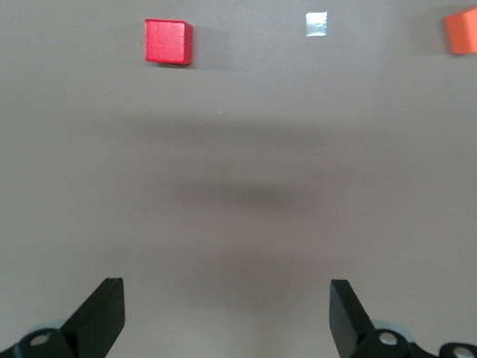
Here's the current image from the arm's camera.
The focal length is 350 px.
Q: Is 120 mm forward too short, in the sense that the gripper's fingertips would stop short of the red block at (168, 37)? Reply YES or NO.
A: YES
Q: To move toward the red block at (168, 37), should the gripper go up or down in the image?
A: up
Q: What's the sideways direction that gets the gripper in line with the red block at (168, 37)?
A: left
